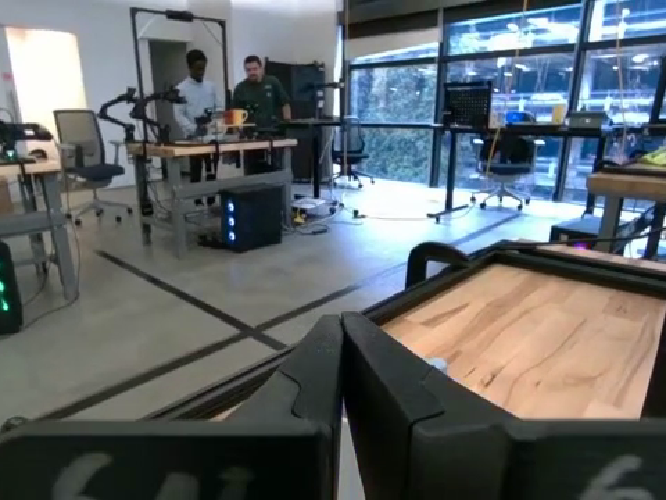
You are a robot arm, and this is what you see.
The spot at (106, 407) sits 1.644 meters from the camera.
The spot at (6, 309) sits 2.168 meters from the camera.
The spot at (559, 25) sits 4.508 meters from the camera.
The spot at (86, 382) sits 1.798 meters from the camera.
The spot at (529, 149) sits 4.387 meters from the camera.
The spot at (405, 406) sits 0.063 meters from the camera.
